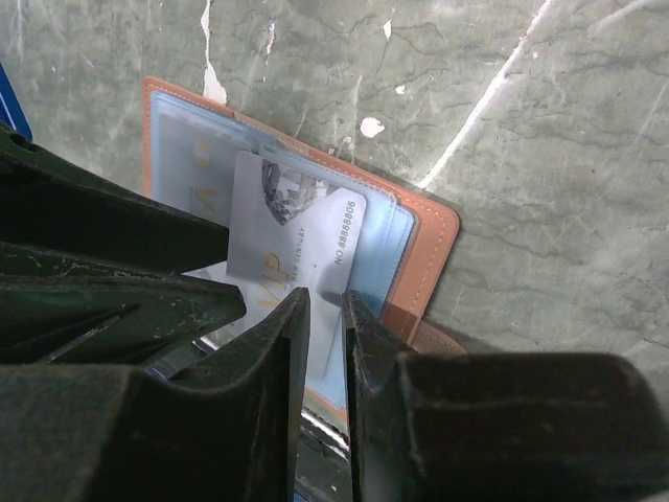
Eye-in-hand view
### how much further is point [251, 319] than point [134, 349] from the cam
Approximately 65 millimetres.

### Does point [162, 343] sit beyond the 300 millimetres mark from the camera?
No.

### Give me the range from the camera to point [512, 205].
I'd say 114 millimetres.

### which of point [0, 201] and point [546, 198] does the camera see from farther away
point [0, 201]

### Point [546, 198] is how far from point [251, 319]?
Estimated: 131 millimetres.

